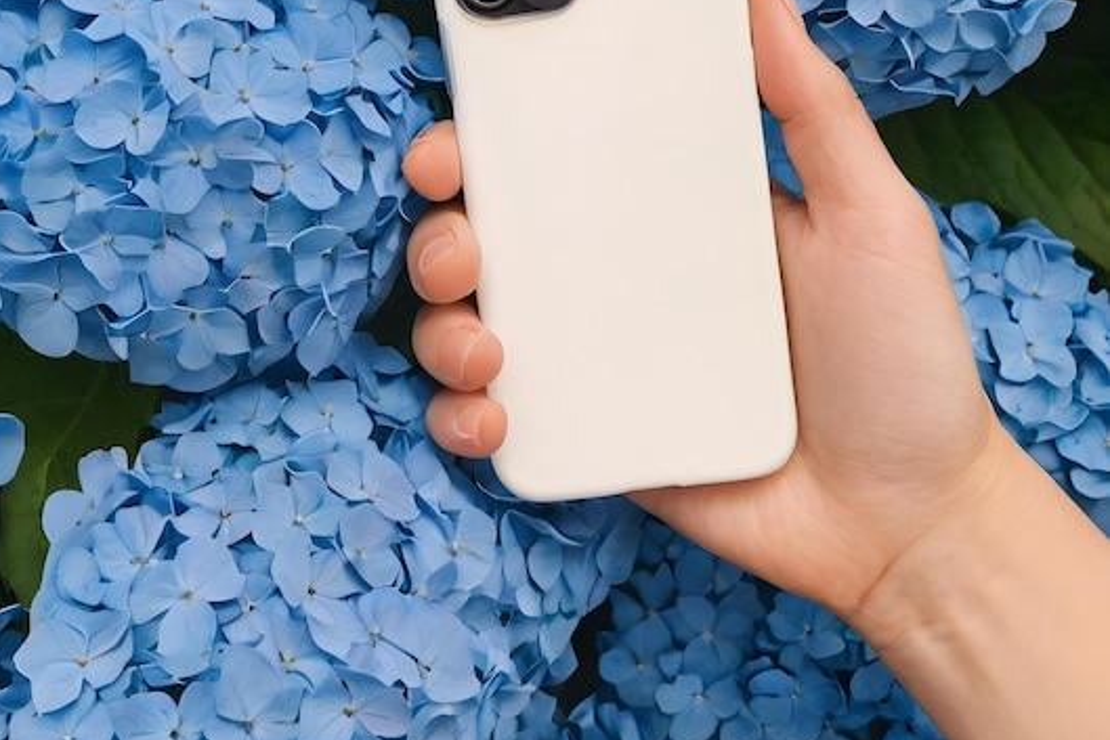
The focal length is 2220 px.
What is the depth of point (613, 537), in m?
0.553
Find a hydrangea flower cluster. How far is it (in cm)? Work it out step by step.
Pixel: (296, 632)
Edges: (13, 720), (636, 518)
Apparent size = √((636 − 13)² + (720 − 518)²) = 655 px
Physical size ≈ 14.5 cm
Distance from the camera = focal length × physical size / apparent size = 2220 × 14.5 / 655 = 49.1 cm
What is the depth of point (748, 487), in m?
0.548
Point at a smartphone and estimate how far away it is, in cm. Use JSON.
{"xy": [617, 168], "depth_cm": 52.4}
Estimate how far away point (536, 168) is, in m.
0.525
